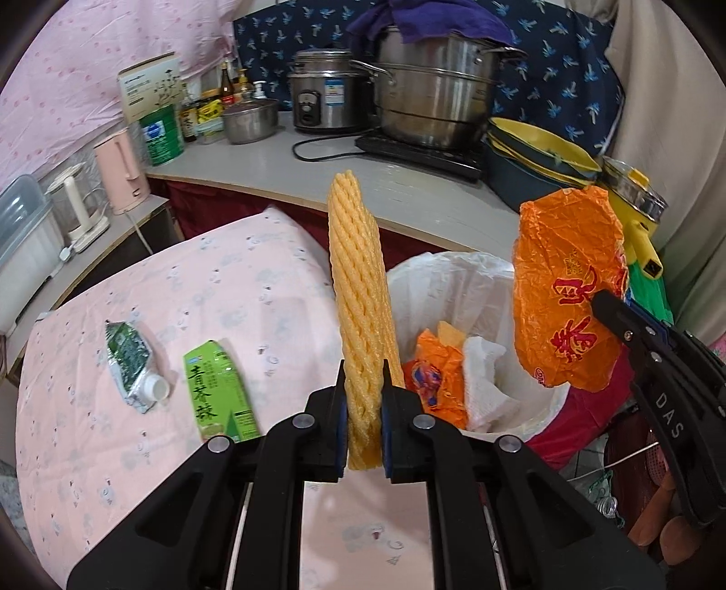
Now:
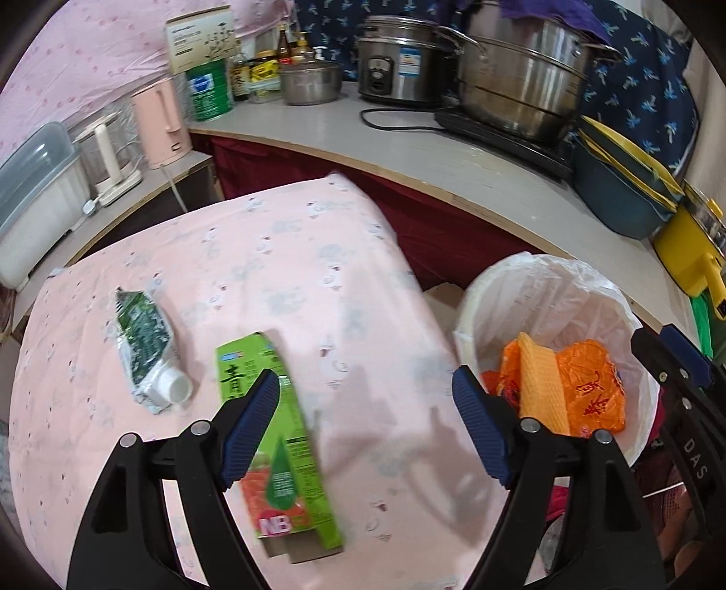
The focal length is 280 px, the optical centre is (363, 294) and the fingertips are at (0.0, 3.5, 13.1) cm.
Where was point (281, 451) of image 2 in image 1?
[232, 421]
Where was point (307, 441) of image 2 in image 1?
[250, 413]
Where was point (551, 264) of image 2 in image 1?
[452, 259]
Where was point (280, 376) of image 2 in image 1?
[228, 370]
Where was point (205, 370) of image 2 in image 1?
[178, 375]
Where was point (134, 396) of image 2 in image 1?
[127, 400]
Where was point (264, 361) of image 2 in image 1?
[217, 360]
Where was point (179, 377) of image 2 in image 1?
[159, 379]
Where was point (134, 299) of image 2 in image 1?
[119, 329]
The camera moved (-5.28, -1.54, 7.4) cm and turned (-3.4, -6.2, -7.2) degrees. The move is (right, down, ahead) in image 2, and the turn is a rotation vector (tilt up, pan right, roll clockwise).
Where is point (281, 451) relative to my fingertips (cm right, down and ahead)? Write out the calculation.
Match in image 1: (232, 421)
Lens distortion: noticeable, but triangulation still works here
Without the rotation = (232, 421) rotated by (3.4, 6.2, 7.2) degrees = (257, 382)
Disparity in y = 382 - 451 = -69 px
Pixels from centre = 382 - 294 = 88 px
Depth = (focal length * move down - pixels from centre * move ahead) / disparity = (280 * (-1.54) - 88 * 7.4) / (-69) = (-431.2 - 651.2) / (-69) = -1082.4 / (-69) = 15.7 cm
Right of the camera: about -5.4 cm
Down from the camera: about 10.3 cm
From the fingertips = (right, down, depth) - fingertips = (-5.4, 10.3, 15.7) - (0.0, 3.5, 13.1) = (-5.4, 6.8, 2.6) cm
Between the fingers? no
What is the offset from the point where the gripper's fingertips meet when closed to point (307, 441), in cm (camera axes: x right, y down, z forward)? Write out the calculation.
Match in image 1: (250, 413)
Lens distortion: noticeable, but triangulation still works here
Without the rotation = (250, 413) rotated by (3.4, 6.2, 7.2) degrees = (274, 378)
Disparity in y = 378 - 441 = -63 px
Pixels from centre = 378 - 294 = 84 px
Depth = (focal length * move down - pixels from centre * move ahead) / disparity = (280 * (-1.54) - 84 * 7.4) / (-63) = (-431.2 - 621.6) / (-63) = -1052.8 / (-63) = 16.7 cm
Right of the camera: about -3.8 cm
Down from the camera: about 9.9 cm
From the fingertips = (right, down, depth) - fingertips = (-3.8, 9.9, 16.7) - (0.0, 3.5, 13.1) = (-3.8, 6.4, 3.6) cm
Between the fingers? no
